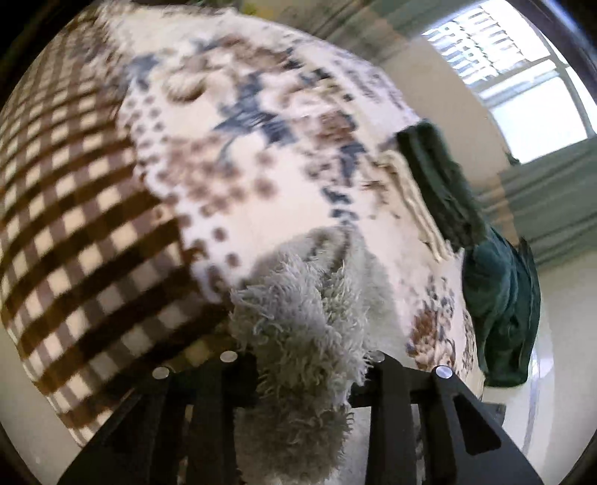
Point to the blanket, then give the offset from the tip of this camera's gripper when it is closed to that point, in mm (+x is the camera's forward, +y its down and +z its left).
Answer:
(224, 149), offset (65, -134, 73)

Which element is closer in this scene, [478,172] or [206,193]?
[206,193]

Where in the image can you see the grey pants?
[299,317]

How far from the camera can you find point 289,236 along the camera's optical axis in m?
0.218

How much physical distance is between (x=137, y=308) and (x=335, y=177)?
10.85 inches

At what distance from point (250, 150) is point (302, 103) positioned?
0.188 m

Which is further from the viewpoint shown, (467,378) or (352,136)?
(467,378)

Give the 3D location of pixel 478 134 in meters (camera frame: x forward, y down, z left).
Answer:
(1.142, -0.878, -1.332)

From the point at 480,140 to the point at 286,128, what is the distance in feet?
5.802

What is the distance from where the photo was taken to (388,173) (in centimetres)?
44.3

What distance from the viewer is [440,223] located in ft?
1.592

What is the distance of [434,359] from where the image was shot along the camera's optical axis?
379mm

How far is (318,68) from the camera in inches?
17.44

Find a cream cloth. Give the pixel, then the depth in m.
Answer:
[413, 194], 0.469 m

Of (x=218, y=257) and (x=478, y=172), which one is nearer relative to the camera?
(x=218, y=257)

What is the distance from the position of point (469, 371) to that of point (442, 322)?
406 millimetres

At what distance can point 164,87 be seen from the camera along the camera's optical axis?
16.9 cm

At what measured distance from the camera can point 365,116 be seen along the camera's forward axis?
1.626ft

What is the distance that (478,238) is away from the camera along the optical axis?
447 mm

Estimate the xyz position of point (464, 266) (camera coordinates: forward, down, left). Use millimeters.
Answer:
(715, 56, -635)
